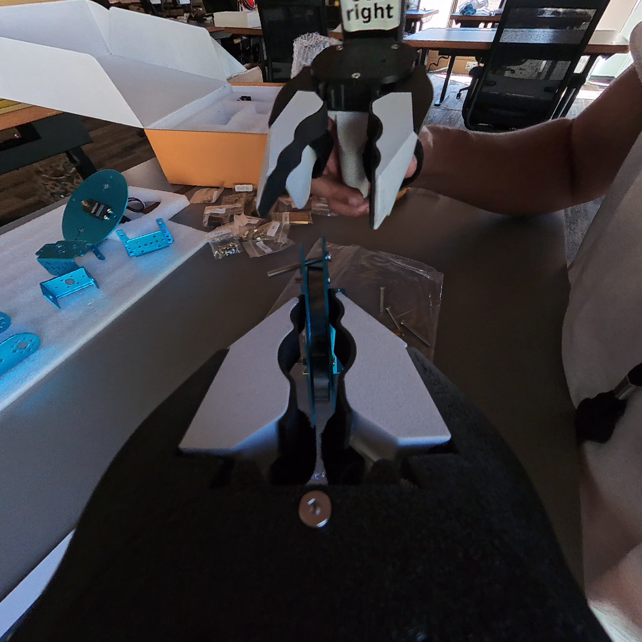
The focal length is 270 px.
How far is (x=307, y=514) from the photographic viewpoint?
0.05m

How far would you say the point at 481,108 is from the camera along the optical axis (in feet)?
5.79

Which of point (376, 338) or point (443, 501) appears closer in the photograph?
point (443, 501)

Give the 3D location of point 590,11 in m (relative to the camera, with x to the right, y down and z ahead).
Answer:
(1.309, -1.503, 1.308)

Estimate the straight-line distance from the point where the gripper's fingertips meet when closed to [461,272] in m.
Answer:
0.26

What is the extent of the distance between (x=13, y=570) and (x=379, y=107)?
0.37 meters

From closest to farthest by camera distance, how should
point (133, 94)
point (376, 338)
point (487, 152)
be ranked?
point (376, 338) < point (487, 152) < point (133, 94)

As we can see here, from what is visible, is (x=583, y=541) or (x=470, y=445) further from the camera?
(x=583, y=541)

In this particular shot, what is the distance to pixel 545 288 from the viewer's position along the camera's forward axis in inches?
12.39

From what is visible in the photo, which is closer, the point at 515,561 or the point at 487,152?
the point at 515,561

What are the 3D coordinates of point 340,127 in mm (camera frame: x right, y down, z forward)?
(15, -150, 208)

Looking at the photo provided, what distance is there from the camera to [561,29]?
1398 millimetres

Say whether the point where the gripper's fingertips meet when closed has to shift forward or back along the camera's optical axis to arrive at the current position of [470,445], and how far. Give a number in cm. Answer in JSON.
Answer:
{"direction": "back", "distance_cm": 8.8}

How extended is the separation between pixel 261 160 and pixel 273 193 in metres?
0.32

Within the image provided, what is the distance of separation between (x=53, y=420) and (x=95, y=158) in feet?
10.41

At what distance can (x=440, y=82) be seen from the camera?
12.414 ft

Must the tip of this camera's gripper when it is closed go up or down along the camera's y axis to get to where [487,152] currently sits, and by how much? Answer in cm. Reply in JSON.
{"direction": "up", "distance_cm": 16.8}

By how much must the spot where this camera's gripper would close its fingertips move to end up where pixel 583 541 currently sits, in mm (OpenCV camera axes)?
(175, 162, 27)

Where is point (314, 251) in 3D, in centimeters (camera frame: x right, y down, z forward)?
(-0.9, -9.2, 36.0)

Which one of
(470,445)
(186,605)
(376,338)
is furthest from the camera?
(376,338)

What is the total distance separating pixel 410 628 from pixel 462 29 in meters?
3.08

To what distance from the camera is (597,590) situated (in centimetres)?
16.3

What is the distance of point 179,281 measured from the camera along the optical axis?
0.33 m

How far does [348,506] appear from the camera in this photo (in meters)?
0.05

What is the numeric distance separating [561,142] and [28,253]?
0.67 metres

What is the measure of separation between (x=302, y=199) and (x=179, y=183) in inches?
15.59

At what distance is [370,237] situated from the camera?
0.38 m
